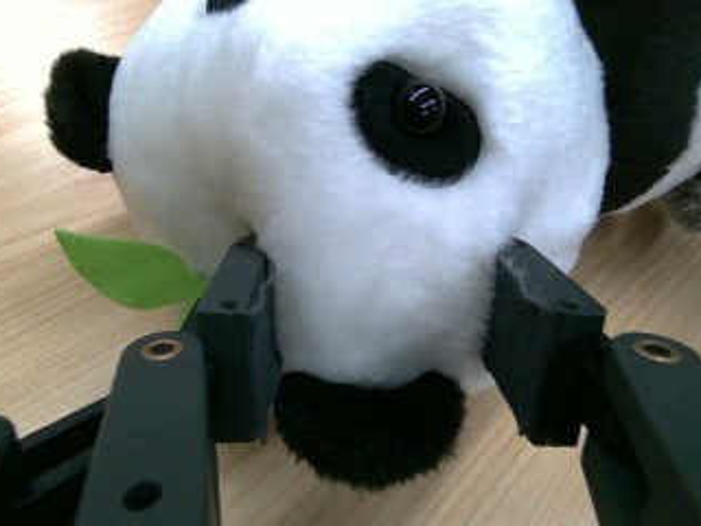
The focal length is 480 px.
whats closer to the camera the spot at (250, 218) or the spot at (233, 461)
spot at (250, 218)
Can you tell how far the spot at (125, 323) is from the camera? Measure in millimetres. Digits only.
147
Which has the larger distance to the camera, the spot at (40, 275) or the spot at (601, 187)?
spot at (40, 275)
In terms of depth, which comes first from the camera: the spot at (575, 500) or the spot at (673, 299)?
spot at (575, 500)
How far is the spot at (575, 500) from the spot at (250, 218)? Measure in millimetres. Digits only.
133
